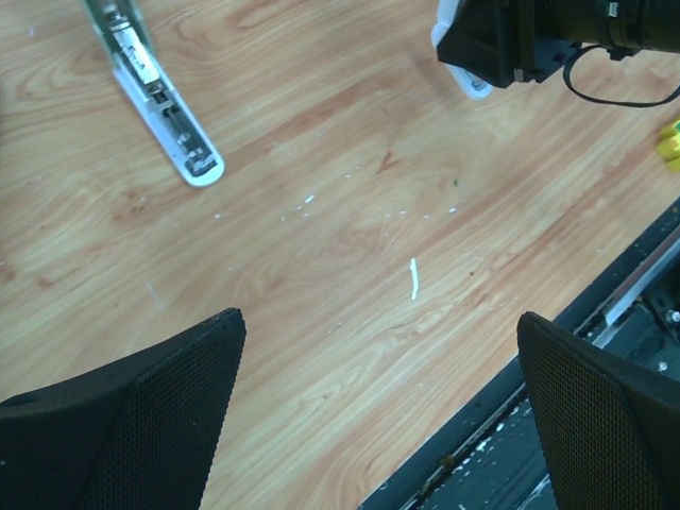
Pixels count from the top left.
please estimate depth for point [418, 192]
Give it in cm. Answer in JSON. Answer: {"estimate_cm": 39.1}
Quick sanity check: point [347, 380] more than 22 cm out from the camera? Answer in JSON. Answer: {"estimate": true}
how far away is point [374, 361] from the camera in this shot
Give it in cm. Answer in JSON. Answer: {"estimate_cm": 35.9}
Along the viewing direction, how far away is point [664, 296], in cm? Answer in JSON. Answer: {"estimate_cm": 43.6}
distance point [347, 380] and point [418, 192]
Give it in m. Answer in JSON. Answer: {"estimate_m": 0.166}
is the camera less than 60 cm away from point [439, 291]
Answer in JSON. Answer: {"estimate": true}
